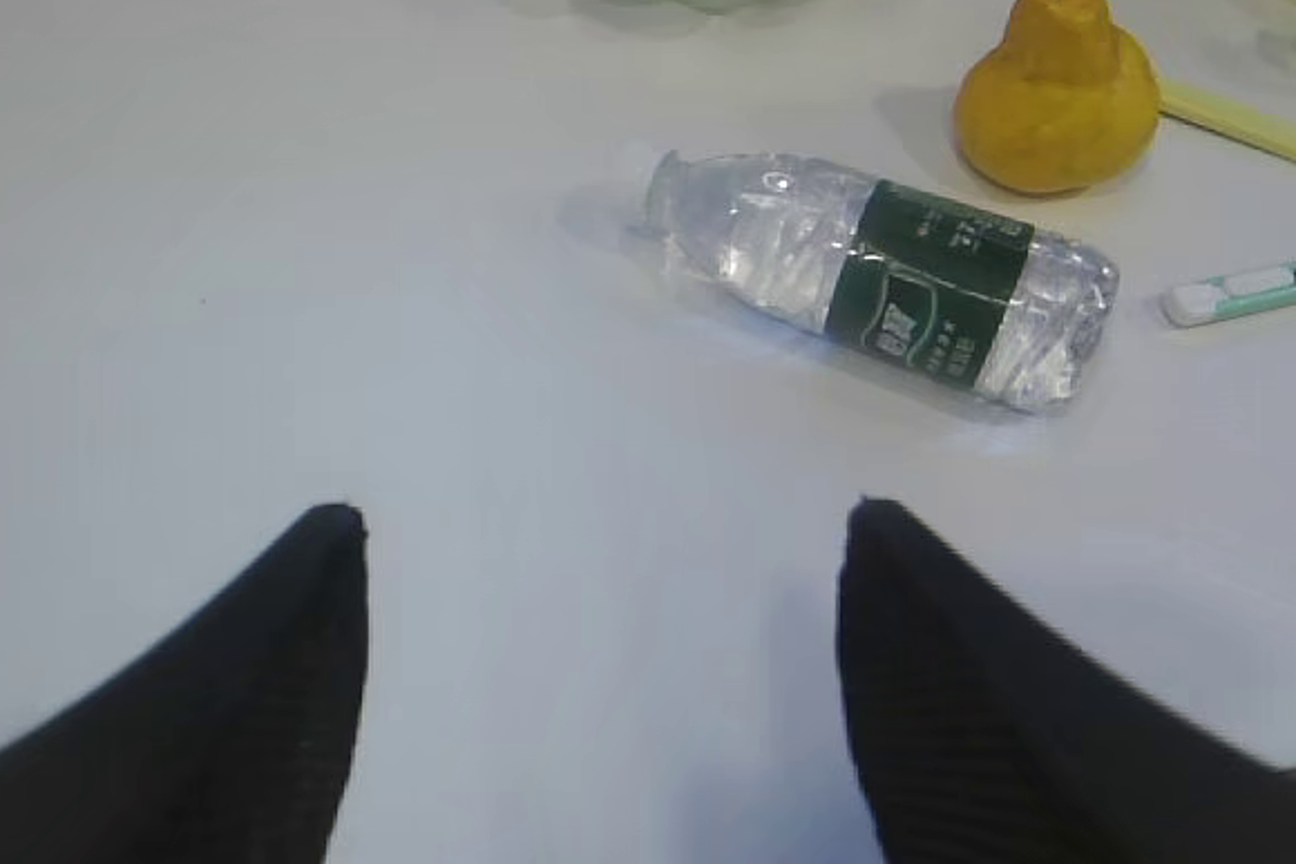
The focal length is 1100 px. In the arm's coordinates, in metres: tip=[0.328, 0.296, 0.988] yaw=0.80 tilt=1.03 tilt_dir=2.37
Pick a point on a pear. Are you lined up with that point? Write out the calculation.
Pear: pixel (1055, 101)
Where the gripper would land if lowered straight down: below the image
Offset right in the image ≈ 0.177 m
Offset up in the image ≈ 0.267 m
Image right, in the arm's axes = (cos(yaw), sin(yaw)) = (cos(0.80), sin(0.80)) = (0.697, 0.717)
Image up, in the arm's axes = (-sin(yaw), cos(yaw)) = (-0.717, 0.697)
Move = offset right × image right + offset up × image up = 0.177 × (0.697, 0.717) + 0.267 × (-0.717, 0.697) = (-0.068, 0.313) m
Target = tip + move = (0.328, 0.296) + (-0.068, 0.313) = (0.260, 0.609) m
Distance to move = √((-0.068)² + 0.313²) = 0.320 m
Lined up (within 0.02 m)? 0.320 ≥ 0.02, so no
